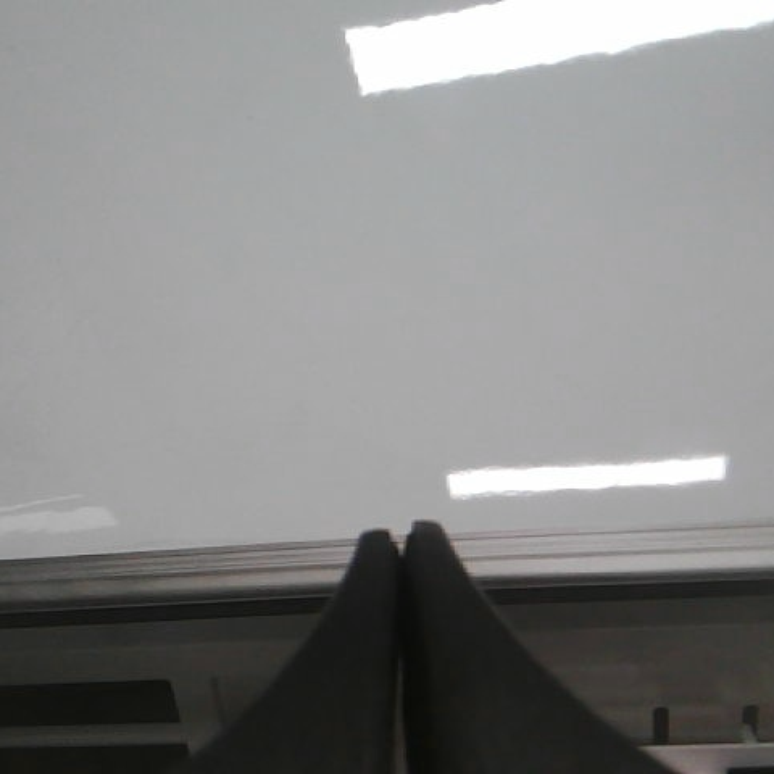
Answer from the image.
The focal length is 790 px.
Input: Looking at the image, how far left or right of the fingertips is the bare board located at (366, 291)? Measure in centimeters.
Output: 1.3 left
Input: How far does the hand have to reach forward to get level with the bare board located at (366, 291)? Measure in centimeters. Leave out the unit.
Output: 22.5
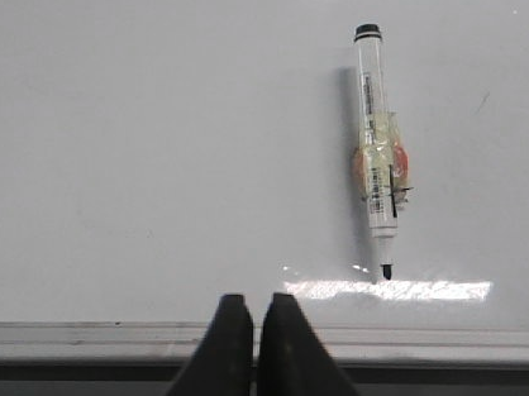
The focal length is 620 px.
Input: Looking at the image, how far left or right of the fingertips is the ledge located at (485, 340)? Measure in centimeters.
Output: 12.3 right
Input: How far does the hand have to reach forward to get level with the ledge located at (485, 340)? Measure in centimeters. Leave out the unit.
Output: 17.8
